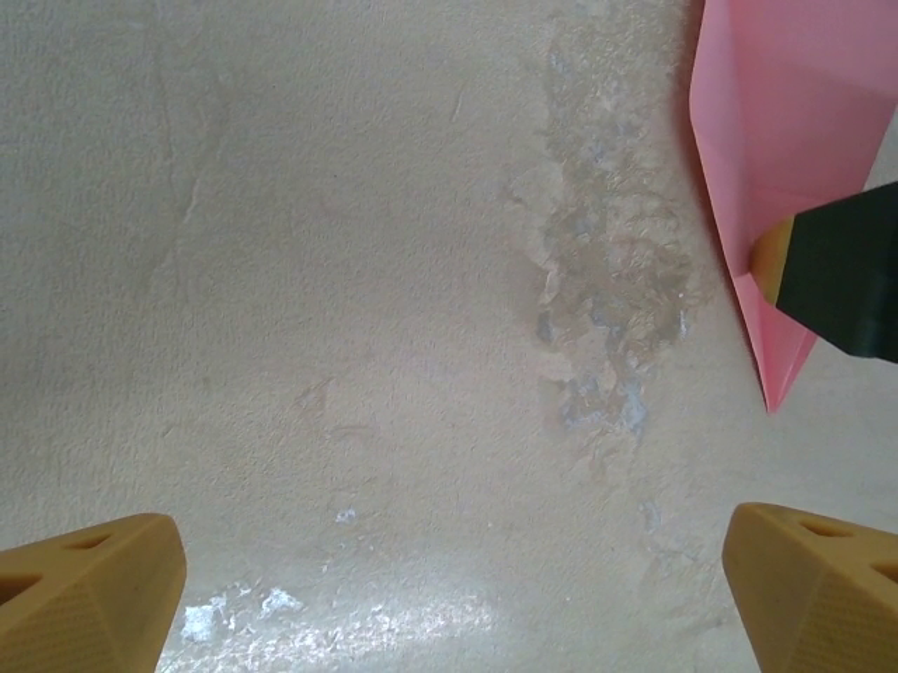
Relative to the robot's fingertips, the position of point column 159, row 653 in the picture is lower.
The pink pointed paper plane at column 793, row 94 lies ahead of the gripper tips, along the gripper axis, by 8.0 inches.
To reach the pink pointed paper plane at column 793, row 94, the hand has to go right.
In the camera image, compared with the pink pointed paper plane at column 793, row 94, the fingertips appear lower.
